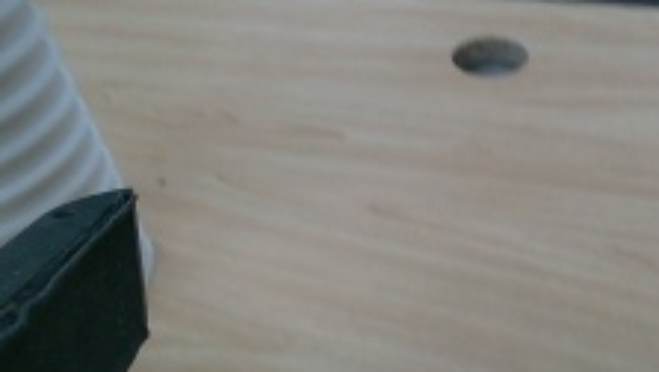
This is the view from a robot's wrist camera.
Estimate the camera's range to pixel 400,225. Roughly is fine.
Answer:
Around 31 centimetres
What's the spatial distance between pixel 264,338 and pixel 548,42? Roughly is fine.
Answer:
Around 27 centimetres
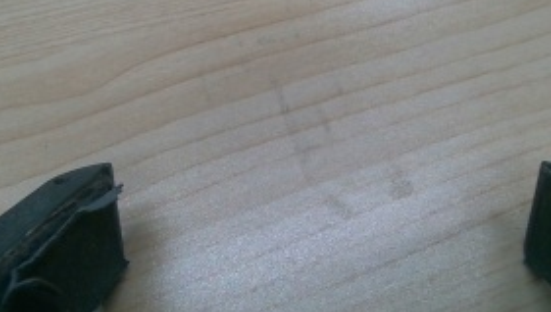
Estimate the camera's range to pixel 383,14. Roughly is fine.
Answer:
Around 13 centimetres
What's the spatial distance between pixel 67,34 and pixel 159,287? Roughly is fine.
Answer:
Around 8 centimetres
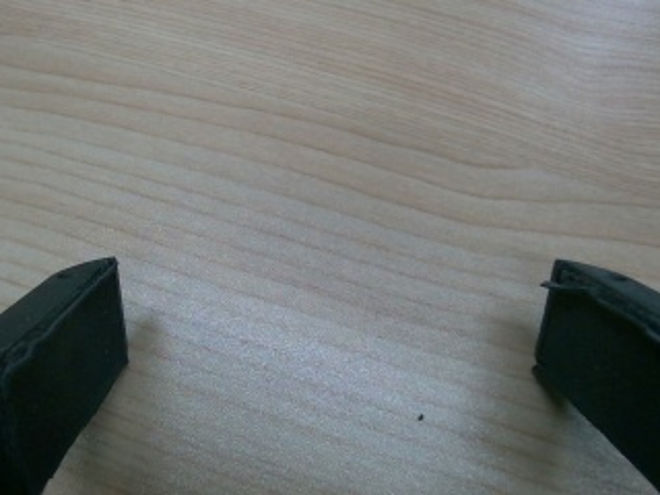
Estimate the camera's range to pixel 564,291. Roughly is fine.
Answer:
Around 8 centimetres
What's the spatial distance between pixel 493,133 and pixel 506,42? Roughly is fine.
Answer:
Around 4 centimetres
